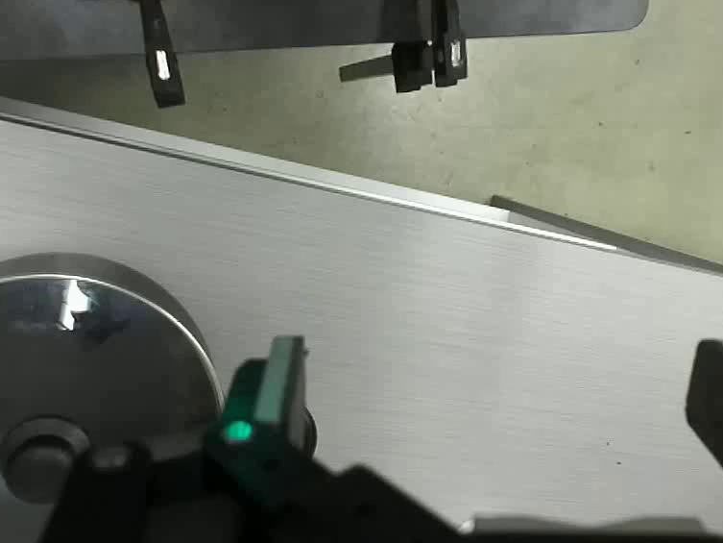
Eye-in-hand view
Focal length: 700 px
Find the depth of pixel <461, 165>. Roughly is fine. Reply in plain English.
The camera sees pixel <461, 165> at a depth of 61 inches.
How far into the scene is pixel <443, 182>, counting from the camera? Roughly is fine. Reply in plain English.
Pixel <443, 182> sits 61 inches from the camera.
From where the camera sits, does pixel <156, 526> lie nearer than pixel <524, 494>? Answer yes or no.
yes
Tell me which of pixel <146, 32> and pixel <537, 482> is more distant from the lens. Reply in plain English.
Comparing pixel <537, 482> and pixel <146, 32>, the more distant object is pixel <537, 482>.
